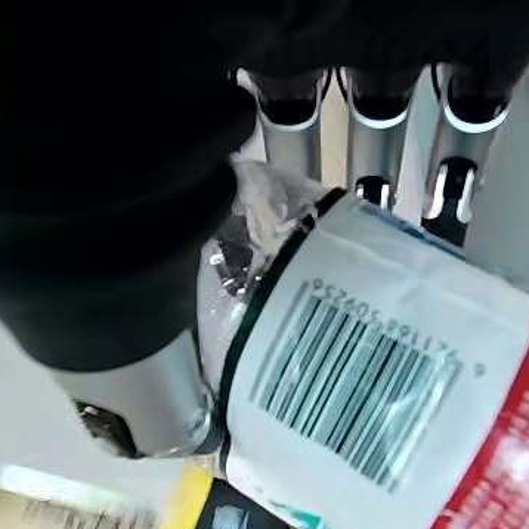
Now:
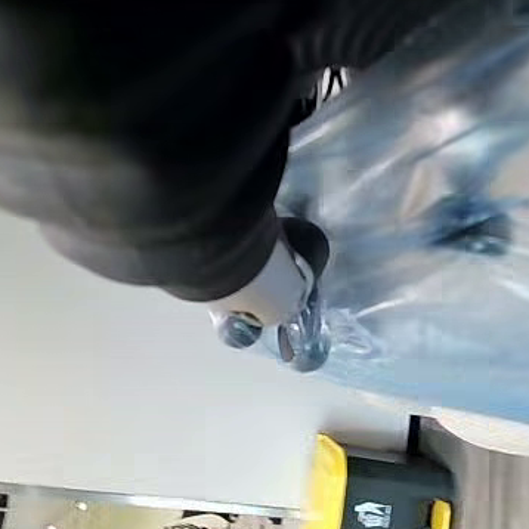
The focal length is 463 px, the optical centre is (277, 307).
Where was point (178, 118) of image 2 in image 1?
on the gripper
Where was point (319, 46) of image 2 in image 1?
on the gripper
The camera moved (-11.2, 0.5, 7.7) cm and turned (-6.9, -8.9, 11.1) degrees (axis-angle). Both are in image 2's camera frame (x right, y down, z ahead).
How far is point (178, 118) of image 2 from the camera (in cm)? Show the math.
Same point in image 1: it moves with the camera, so can't triangulate
Estimated depth ~ 4.8 cm
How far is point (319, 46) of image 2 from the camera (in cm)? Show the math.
Same point in image 1: it moves with the camera, so can't triangulate
Estimated depth ~ 6.9 cm
